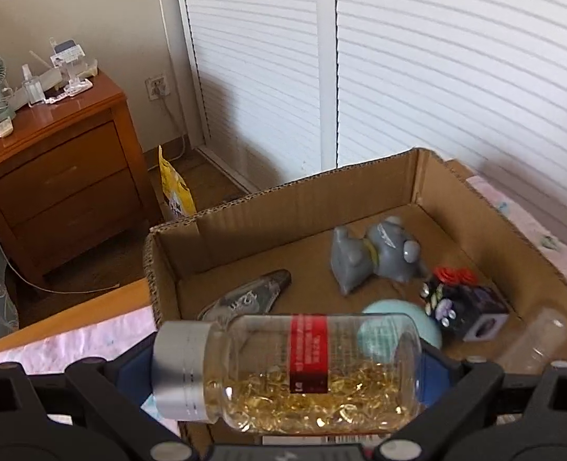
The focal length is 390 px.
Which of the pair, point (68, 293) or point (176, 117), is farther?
point (176, 117)

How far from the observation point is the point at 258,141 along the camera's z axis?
46.17 inches

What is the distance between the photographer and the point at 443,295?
9.28 inches

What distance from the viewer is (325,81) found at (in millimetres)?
723

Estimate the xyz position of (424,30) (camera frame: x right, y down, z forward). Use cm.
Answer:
(20.2, -29.0, 48.4)

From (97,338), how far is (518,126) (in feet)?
1.776

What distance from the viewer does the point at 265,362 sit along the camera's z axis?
11.4 cm

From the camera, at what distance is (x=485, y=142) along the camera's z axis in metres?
0.496

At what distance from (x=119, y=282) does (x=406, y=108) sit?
0.889 meters

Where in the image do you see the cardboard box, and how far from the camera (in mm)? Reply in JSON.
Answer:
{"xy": [416, 166], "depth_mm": 347}

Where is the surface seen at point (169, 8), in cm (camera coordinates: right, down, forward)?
(-39.4, -77.3, 115.9)

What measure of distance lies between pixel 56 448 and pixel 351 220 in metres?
0.325

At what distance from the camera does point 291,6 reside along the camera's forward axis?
0.720 metres

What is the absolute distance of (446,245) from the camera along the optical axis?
325 mm

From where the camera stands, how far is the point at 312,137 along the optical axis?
0.904 meters

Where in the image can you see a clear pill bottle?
(290, 373)

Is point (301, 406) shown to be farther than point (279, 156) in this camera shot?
No

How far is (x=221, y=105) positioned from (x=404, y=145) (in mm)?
810

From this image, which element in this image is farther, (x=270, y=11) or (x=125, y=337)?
(x=270, y=11)
